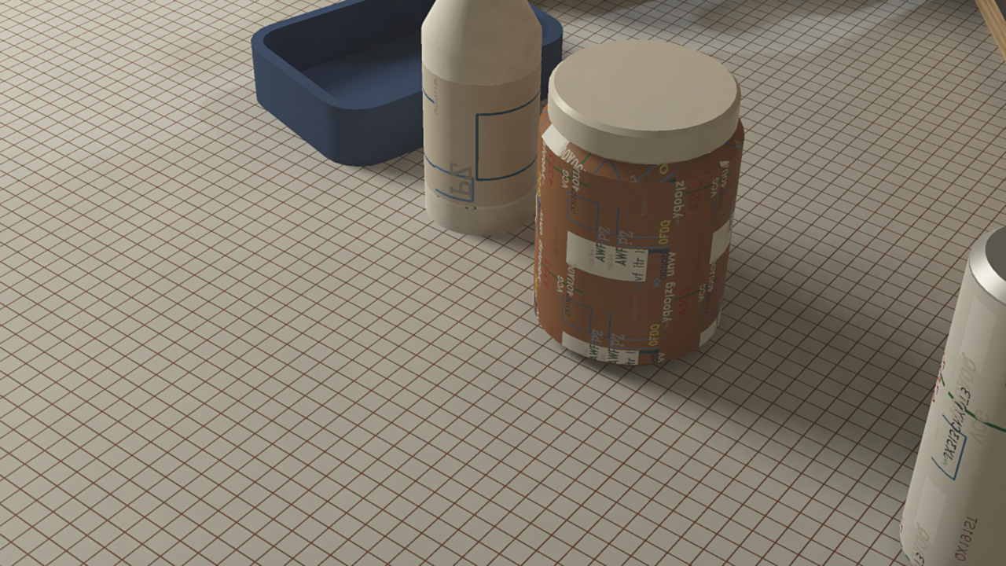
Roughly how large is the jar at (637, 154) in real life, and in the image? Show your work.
True size ≈ 13.5 cm
Edge pixels: (610, 363), (653, 40)
Size in the image = sqrt((653 - 610)^2 + (363 - 40)^2) = 326 px
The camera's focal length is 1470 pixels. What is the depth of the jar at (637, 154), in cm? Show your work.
Distance from the camera = focal length * true size / size in the image = 1470 * 13.5 / 326 = 60.9 cm
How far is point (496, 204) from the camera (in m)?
0.687
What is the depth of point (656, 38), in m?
0.857
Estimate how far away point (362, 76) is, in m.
0.810
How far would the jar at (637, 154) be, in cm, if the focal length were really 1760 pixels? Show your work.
Distance from the camera = focal length * true size / size in the image = 1760 * 13.5 / 326 = 72.9 cm
